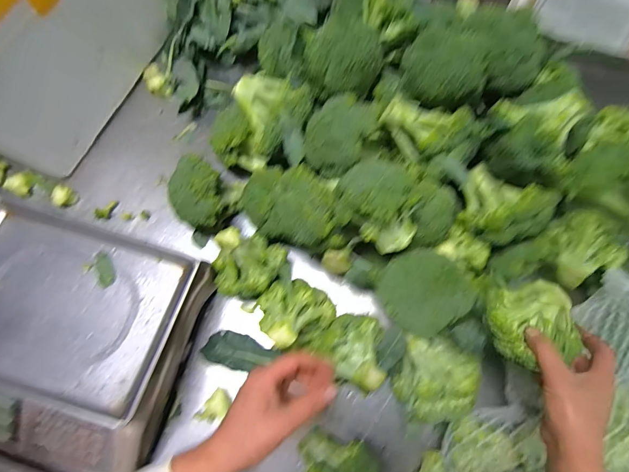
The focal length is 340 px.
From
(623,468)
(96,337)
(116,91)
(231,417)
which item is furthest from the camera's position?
(116,91)

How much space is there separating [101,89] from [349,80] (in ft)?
1.61

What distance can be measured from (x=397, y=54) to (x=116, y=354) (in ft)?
2.10

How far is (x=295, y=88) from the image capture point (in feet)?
1.81

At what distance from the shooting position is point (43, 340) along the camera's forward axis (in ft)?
1.66

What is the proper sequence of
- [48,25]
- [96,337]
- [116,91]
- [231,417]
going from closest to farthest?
[231,417]
[96,337]
[48,25]
[116,91]

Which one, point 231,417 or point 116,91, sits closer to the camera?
point 231,417

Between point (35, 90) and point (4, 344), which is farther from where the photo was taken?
point (35, 90)

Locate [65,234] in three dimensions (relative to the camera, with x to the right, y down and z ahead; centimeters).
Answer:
(-37.1, 0.0, 54.1)

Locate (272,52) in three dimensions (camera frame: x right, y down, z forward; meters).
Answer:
(-0.075, -0.344, 0.665)

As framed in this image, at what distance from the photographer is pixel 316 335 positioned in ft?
1.78

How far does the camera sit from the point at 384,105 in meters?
0.53

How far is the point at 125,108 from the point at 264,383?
2.181ft

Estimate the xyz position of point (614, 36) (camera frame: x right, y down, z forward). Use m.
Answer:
(1.258, -0.833, 1.373)

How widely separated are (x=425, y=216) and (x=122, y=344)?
470mm

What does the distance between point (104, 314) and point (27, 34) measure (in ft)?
1.41

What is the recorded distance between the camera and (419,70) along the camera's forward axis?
1.627 feet

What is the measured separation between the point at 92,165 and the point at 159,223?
0.18 metres

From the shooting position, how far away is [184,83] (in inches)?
29.82

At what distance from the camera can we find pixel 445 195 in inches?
19.27

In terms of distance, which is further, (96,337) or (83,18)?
(83,18)

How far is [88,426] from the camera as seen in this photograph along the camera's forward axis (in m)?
0.49

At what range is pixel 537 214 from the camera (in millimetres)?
482
